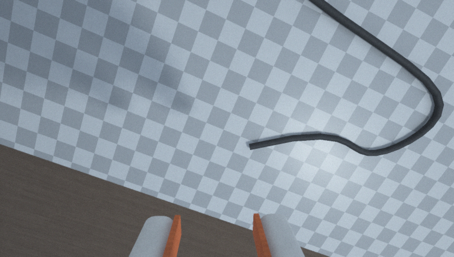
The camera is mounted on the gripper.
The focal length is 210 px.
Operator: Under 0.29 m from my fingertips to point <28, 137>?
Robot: yes
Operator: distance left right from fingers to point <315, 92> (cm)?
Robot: right 8.0 cm
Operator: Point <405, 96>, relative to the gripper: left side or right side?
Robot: right
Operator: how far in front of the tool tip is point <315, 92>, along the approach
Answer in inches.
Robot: 3.5 in
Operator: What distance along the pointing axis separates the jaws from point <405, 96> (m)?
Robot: 0.087 m
